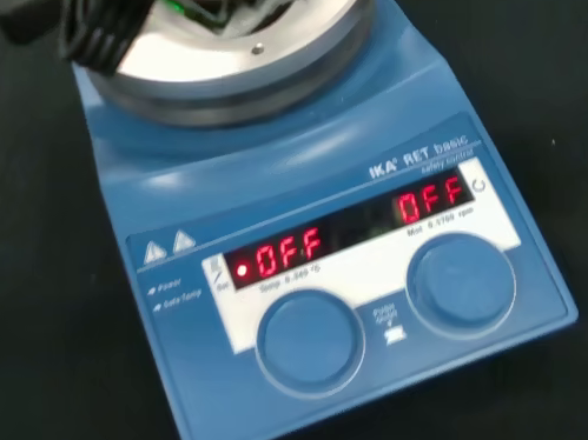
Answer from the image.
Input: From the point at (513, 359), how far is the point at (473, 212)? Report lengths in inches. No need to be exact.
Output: 3
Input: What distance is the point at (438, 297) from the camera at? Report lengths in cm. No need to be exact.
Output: 28
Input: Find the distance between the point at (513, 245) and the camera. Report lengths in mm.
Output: 289
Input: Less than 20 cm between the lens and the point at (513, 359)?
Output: no
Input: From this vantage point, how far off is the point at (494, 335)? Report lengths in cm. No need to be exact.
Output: 28
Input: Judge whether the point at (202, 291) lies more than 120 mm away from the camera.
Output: yes
